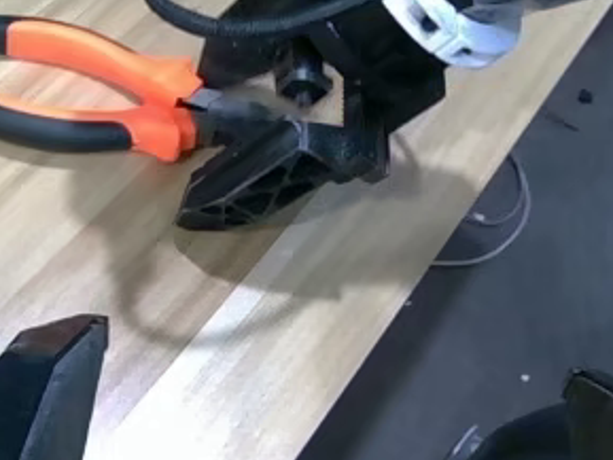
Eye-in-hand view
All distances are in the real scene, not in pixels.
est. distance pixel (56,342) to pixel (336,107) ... 268 mm.
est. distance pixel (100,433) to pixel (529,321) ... 934 mm.
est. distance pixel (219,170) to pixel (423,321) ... 823 mm.
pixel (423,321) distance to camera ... 1080 mm.
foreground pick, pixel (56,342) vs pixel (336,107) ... Pixel (56,342).
